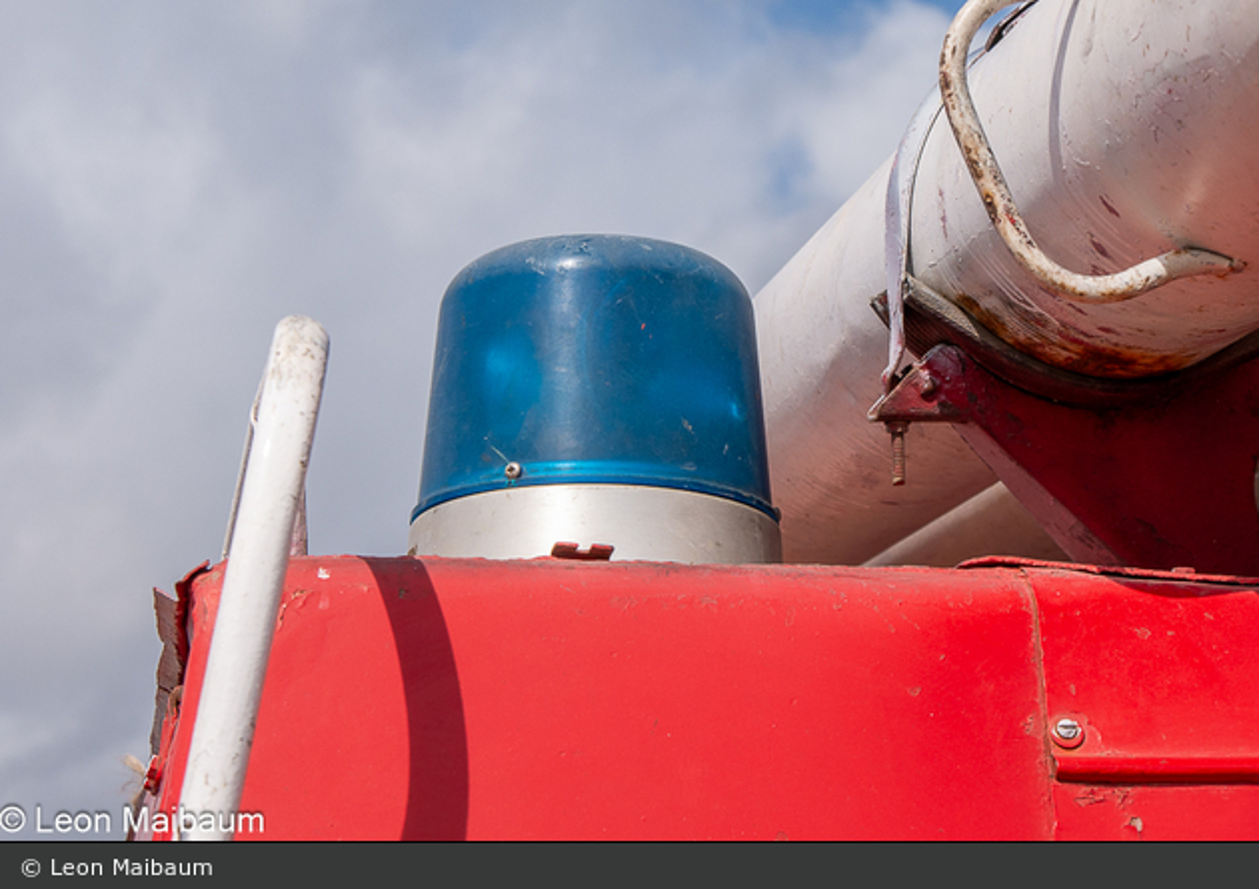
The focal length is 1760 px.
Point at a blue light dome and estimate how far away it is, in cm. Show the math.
Location: (596, 372)
Edge pixels: (436, 372), (756, 372)
Size in pixels = 756 - 436 = 320 px
Physical size ~ 16.0 cm
Depth = focal length * physical size / size in pixels = 1760 * 16.0 / 320 = 88.0 cm
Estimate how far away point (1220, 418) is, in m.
0.82
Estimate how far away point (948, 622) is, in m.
0.70
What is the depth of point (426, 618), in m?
0.65
